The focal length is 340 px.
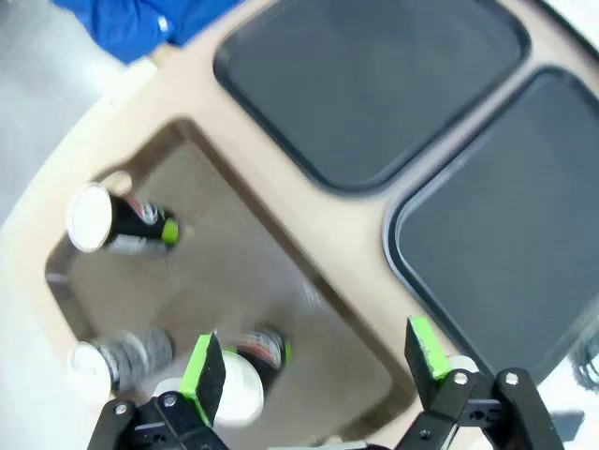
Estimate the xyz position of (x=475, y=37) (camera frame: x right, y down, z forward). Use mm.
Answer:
(207, -225, 314)

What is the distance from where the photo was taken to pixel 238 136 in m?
0.35

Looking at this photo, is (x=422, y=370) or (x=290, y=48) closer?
(x=422, y=370)

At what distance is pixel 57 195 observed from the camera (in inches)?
15.07

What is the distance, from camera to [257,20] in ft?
1.17

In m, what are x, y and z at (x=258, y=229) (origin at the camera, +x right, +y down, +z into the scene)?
(-0.040, 0.000, 0.333)

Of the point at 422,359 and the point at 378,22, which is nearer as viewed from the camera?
the point at 422,359

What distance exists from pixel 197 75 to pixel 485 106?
0.33m

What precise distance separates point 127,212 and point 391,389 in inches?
11.49

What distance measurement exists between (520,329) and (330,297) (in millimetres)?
204

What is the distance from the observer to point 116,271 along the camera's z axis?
0.35m

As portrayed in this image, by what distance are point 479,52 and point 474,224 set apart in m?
0.20

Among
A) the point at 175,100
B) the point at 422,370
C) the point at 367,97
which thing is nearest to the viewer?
the point at 422,370

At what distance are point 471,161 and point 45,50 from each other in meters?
2.16

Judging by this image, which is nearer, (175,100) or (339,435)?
(339,435)

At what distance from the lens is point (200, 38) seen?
14.48 inches

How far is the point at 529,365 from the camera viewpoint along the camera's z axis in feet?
0.92

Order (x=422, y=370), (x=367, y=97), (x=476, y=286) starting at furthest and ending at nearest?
(x=367, y=97) → (x=476, y=286) → (x=422, y=370)

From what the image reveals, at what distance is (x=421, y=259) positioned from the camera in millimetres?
308

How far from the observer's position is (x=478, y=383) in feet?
0.29

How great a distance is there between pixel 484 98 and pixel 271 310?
1.036 feet

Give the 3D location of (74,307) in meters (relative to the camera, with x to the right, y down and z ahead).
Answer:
(-0.283, 0.099, 0.353)

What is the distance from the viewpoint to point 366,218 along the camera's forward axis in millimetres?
320
